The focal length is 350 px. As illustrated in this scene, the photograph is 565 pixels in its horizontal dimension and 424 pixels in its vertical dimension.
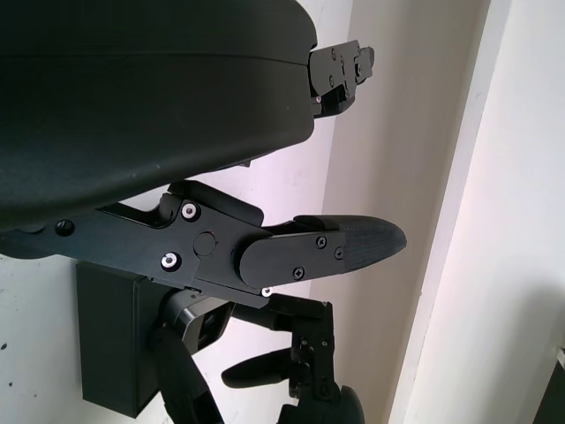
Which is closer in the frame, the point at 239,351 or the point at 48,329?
the point at 48,329

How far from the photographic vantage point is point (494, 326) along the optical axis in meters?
0.62

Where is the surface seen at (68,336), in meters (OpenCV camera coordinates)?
(-0.114, 0.069, 0.184)

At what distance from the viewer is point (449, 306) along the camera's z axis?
63.9 centimetres

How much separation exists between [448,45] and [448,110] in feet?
0.36

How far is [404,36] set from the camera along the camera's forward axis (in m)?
0.61

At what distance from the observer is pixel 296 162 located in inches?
17.90

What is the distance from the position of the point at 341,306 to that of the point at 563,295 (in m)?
0.38

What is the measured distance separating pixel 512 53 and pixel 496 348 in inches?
19.99

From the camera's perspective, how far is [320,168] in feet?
1.88

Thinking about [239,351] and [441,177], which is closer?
[239,351]

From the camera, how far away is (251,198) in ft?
1.15

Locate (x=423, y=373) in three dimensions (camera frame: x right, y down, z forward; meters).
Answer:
(0.278, 0.322, 0.673)

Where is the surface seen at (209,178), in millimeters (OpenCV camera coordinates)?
(-57, -24, 276)

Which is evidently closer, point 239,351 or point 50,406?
point 50,406

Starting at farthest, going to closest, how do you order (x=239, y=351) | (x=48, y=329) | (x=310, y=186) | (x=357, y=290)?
(x=357, y=290) → (x=310, y=186) → (x=239, y=351) → (x=48, y=329)

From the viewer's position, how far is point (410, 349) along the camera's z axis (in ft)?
2.08

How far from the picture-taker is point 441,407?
670 millimetres

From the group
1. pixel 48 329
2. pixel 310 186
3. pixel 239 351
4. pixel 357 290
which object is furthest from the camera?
pixel 357 290

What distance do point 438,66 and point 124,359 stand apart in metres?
0.63

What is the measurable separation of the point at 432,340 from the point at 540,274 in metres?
0.22

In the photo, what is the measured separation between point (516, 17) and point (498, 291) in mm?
455

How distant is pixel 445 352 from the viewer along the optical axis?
2.144 ft
